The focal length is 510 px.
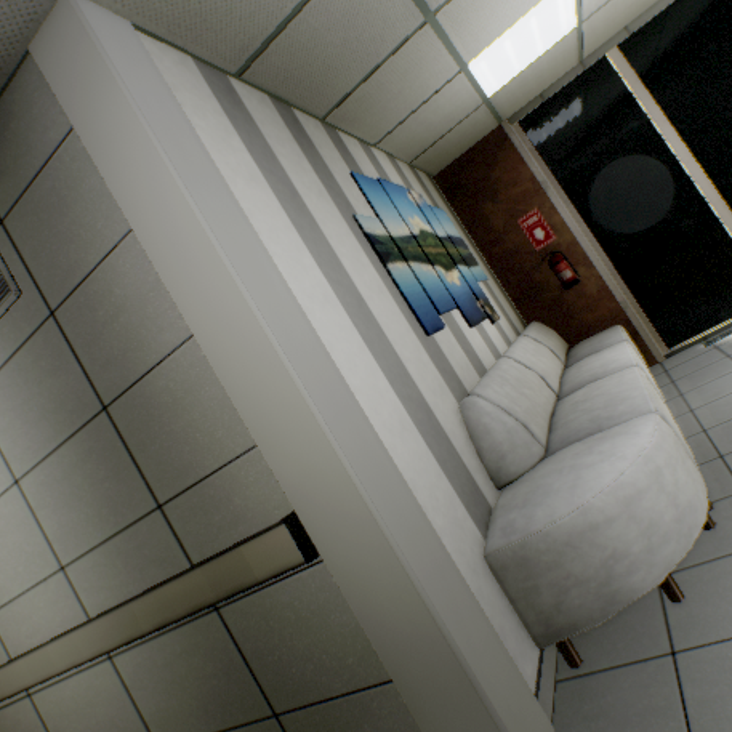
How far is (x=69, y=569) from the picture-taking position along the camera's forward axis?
2.55 m

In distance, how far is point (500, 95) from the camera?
5.10 metres

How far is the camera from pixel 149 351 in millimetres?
2066

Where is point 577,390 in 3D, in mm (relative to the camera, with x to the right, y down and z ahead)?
(1599, 172, 3890)

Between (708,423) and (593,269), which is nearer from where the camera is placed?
(708,423)

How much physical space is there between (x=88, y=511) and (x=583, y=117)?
6.15 m

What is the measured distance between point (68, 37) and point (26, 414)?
1.66 metres

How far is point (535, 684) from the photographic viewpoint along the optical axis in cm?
208

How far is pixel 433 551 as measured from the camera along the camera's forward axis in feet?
6.30

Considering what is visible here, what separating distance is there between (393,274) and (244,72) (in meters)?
1.41

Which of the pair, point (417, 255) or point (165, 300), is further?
point (417, 255)

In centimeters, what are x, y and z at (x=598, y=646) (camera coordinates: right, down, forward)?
(99, 118, 224)

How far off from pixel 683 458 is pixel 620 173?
4.41 metres

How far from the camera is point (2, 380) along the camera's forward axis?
2.49m

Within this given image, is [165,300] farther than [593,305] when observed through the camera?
No

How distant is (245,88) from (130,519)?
236cm

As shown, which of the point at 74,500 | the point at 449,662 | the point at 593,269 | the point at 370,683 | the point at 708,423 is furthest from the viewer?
the point at 593,269

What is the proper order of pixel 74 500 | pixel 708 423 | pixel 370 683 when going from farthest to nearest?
1. pixel 708 423
2. pixel 74 500
3. pixel 370 683

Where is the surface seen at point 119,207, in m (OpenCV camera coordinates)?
(-0.97, -0.63, 1.98)

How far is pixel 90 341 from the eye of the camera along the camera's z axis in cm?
219

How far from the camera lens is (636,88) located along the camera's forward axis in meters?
5.44

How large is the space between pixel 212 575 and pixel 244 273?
3.99 ft

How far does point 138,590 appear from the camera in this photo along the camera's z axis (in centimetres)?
237
